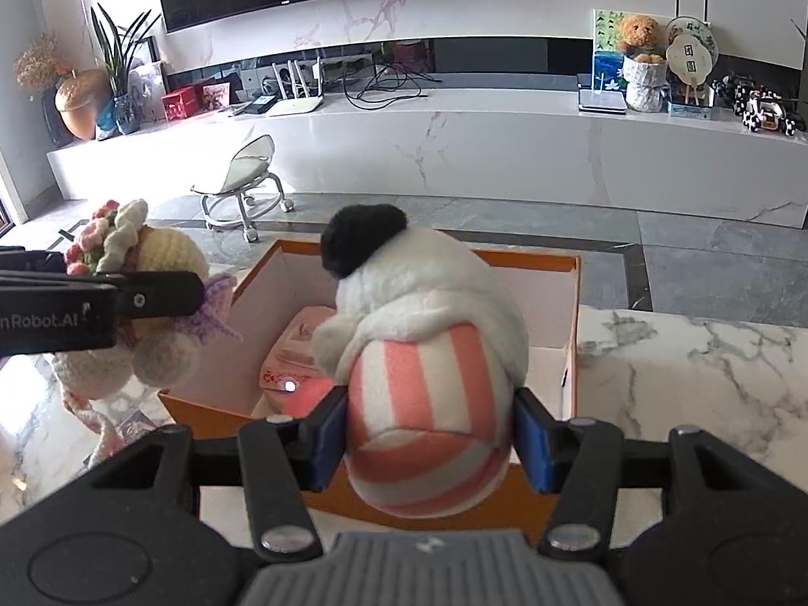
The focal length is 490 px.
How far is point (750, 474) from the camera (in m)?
0.07
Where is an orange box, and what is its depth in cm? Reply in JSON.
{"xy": [258, 303], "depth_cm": 44.1}
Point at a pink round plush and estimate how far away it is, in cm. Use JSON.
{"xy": [428, 420], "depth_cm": 10.8}
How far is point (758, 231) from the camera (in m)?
1.31
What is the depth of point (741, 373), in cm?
41.7
